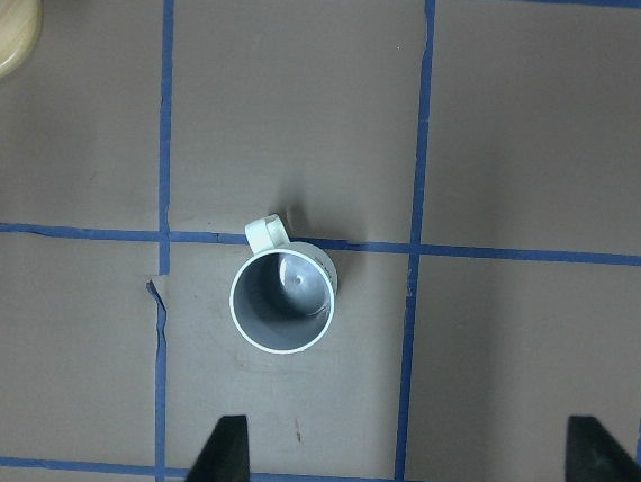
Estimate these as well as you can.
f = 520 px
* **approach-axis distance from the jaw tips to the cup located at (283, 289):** 34.5 cm
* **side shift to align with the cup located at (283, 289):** Left by 9.2 cm
